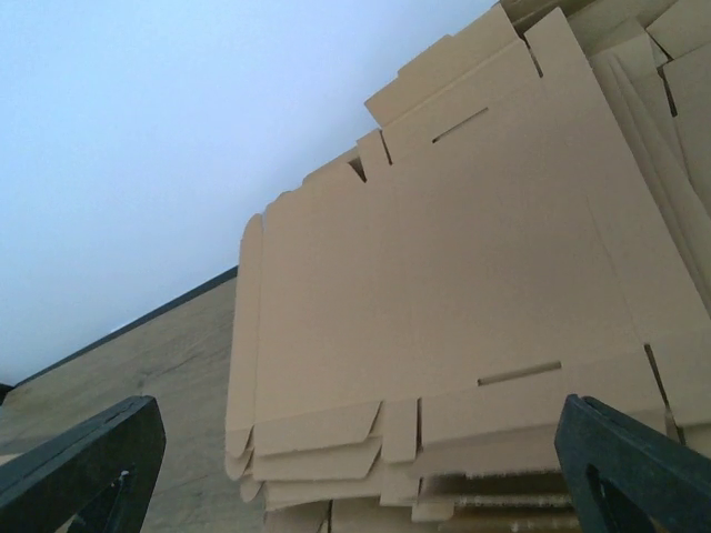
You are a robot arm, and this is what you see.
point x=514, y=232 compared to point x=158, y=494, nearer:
point x=514, y=232
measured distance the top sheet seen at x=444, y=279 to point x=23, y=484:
28 cm
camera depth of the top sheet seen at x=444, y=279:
31 cm
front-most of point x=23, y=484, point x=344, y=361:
point x=23, y=484
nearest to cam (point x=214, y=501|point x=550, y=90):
point x=550, y=90
